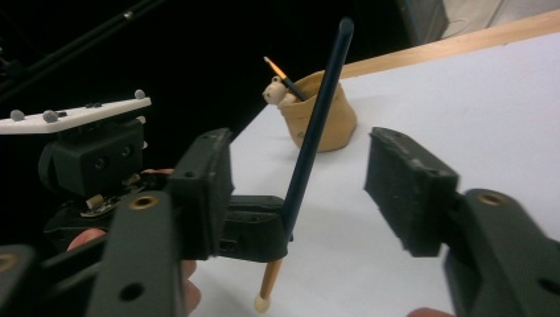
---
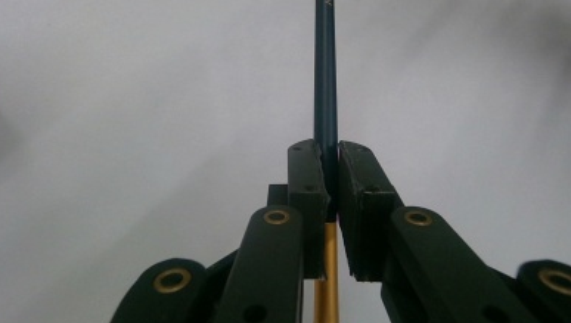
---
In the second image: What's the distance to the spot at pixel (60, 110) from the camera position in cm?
16.1 cm
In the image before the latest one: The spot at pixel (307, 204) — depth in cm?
30.6 cm
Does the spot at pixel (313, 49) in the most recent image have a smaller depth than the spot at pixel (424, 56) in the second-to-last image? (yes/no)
yes
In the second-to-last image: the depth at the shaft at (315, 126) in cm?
11.9 cm
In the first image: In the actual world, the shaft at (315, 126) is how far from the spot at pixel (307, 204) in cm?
19.8 cm
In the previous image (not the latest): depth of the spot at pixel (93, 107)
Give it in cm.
16.5 cm
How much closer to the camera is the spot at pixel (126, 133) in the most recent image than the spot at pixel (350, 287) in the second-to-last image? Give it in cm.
5.0 cm
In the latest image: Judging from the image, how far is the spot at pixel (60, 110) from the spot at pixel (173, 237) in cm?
8.8 cm
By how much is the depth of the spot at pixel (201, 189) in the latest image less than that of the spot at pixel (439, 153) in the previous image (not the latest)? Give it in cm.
10.6 cm
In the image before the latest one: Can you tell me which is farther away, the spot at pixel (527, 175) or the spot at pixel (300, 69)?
the spot at pixel (300, 69)
